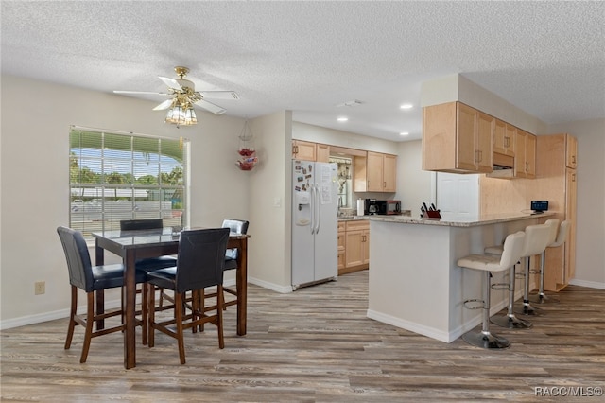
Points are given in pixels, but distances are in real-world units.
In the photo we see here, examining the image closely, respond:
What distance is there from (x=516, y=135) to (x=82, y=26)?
14.8ft

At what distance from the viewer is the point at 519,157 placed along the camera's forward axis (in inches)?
174

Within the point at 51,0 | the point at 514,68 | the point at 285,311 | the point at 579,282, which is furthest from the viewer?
the point at 579,282

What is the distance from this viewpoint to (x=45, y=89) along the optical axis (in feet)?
11.4

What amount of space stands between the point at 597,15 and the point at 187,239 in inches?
118

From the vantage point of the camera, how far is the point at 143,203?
423 centimetres

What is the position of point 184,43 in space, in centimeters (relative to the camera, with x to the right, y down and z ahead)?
(-86, -116, 260)

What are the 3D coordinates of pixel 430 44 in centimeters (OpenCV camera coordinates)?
(93, -113, 257)

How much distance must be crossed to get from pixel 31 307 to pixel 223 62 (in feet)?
9.69

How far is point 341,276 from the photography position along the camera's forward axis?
18.0ft

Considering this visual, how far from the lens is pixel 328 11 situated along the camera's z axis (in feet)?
7.02

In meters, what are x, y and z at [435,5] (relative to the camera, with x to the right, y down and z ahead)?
(0.76, -1.13, 2.04)

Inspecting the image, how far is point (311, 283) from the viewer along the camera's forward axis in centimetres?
490

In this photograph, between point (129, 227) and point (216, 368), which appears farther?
point (129, 227)

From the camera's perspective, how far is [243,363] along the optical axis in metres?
2.62

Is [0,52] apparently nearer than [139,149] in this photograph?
Yes

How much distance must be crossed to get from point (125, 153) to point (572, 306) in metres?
5.41

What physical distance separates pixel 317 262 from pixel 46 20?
380 centimetres

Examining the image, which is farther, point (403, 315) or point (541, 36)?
point (403, 315)

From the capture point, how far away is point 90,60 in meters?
2.91

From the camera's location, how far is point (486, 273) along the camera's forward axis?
3084 mm

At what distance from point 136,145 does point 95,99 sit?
0.62 m

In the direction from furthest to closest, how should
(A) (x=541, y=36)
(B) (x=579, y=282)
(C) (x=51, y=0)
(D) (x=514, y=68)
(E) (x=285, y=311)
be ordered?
(B) (x=579, y=282) → (E) (x=285, y=311) → (D) (x=514, y=68) → (A) (x=541, y=36) → (C) (x=51, y=0)
